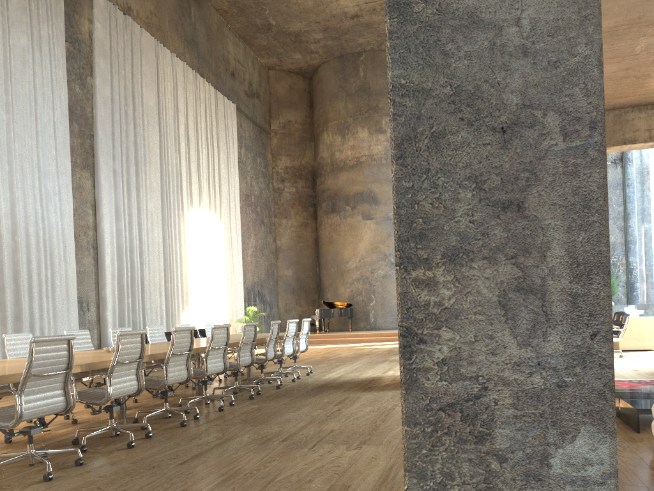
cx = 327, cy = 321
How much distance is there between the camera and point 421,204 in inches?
49.4

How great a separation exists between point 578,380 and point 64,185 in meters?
12.3

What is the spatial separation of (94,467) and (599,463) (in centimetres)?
397

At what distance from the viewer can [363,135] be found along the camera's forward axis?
74.2 feet

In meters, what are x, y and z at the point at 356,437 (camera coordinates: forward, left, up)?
(4.91, -0.26, -1.02)

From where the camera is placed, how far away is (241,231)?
809 inches

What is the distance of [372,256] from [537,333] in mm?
21676

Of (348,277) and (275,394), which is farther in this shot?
(348,277)

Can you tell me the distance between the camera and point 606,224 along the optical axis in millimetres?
1161

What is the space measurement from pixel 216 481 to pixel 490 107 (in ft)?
10.5

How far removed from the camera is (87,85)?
41.4ft

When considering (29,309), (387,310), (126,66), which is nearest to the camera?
(29,309)

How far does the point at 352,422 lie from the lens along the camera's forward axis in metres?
5.58

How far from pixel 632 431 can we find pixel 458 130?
436 cm

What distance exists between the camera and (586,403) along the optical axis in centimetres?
118

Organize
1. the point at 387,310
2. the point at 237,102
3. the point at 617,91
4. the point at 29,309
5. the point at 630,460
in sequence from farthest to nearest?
the point at 387,310 → the point at 237,102 → the point at 29,309 → the point at 617,91 → the point at 630,460

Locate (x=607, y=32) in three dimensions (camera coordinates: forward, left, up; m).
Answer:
(5.75, -2.88, 2.96)

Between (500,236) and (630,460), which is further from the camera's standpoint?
(630,460)

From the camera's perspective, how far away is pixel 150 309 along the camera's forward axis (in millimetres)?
14409

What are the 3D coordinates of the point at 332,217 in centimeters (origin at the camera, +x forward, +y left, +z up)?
(2349, -23, 437)

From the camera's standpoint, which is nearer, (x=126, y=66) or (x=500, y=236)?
(x=500, y=236)

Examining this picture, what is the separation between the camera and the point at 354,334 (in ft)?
67.9

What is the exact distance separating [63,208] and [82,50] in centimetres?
384
